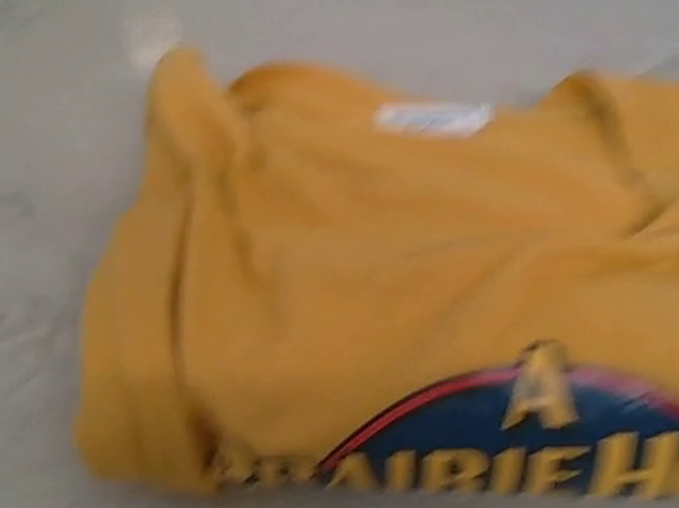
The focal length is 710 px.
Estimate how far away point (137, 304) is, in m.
0.221
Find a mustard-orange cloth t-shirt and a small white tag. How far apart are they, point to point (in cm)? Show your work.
Mustard-orange cloth t-shirt: pixel (315, 261), depth: about 23.0 cm
Small white tag: pixel (452, 121), depth: about 28.7 cm
Offset across the image: about 8.0 cm
Depth offset = 28.7 - 23.0 = 5.7 cm
Total distance = sqrt(offset across the image^2 + depth offset^2) = sqrt(8.0^2 + 5.7^2) = 9.8 cm
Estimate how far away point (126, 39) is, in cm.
37.8
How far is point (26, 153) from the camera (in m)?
0.327
